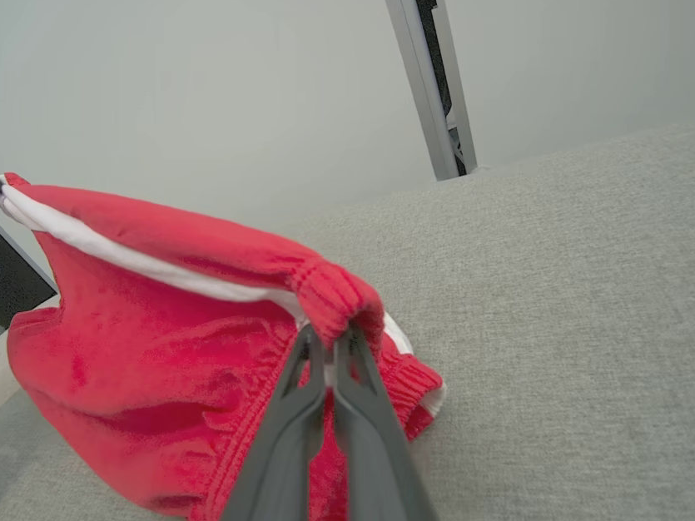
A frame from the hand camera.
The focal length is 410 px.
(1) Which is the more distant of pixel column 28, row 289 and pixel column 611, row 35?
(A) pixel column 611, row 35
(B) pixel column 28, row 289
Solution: (B) pixel column 28, row 289
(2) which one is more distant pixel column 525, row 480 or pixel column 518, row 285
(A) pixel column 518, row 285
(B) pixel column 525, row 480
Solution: (A) pixel column 518, row 285
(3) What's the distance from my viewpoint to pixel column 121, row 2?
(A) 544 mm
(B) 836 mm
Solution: (A) 544 mm
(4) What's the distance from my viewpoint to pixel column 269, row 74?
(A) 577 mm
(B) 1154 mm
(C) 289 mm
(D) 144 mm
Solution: (A) 577 mm
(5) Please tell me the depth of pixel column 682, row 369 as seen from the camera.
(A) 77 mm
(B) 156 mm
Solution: (B) 156 mm
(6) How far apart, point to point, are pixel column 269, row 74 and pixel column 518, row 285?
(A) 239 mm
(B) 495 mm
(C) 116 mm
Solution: (B) 495 mm
